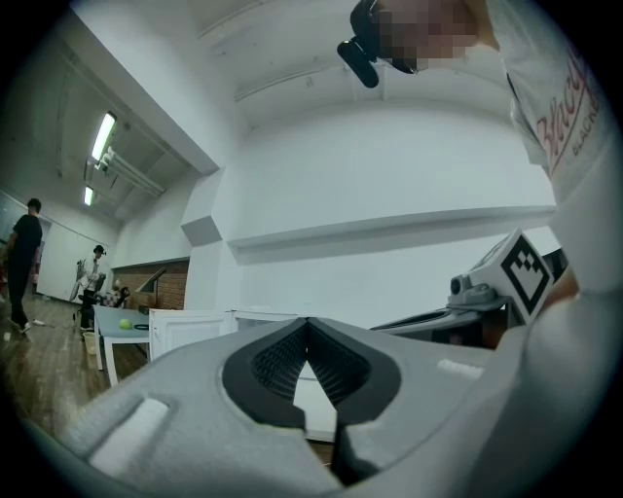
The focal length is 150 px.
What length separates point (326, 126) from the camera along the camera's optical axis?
1202 mm

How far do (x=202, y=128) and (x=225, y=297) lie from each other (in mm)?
1404

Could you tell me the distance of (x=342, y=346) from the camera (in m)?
0.067

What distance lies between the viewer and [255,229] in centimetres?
99.2

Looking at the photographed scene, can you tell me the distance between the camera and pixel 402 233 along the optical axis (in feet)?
2.859

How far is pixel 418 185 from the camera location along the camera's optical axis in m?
0.775

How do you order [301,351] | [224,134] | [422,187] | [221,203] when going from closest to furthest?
[301,351] < [422,187] < [221,203] < [224,134]

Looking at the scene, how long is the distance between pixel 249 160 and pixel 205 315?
4.746ft

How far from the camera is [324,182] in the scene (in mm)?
964

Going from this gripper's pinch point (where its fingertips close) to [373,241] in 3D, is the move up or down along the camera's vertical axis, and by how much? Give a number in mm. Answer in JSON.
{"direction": "up", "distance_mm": 88}

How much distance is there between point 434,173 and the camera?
76.8 cm

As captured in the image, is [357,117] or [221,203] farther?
[357,117]

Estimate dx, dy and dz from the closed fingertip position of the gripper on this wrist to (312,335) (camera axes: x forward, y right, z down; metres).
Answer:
(-0.016, -0.005, 0.009)

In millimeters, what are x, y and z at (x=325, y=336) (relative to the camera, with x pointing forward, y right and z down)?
(82, 11, 55)

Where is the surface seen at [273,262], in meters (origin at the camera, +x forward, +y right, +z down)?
(1.057, -0.258, 0.112)

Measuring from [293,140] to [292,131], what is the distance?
193 mm

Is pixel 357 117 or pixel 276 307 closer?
pixel 276 307

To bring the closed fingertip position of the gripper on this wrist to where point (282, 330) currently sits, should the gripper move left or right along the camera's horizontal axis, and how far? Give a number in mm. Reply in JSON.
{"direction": "left", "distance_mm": 24}

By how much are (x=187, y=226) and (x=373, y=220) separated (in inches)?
54.87

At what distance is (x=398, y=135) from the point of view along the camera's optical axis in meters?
0.952

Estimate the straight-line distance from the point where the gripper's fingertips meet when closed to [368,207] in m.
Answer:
0.840

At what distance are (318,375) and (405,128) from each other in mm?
1693

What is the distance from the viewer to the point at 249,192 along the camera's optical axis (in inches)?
45.14

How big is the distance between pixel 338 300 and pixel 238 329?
22.83 inches

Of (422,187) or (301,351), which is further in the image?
(422,187)

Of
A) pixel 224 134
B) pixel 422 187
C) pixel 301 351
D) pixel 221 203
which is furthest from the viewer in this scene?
pixel 224 134

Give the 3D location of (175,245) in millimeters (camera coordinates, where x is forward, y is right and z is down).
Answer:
(1360, -1533, -16)
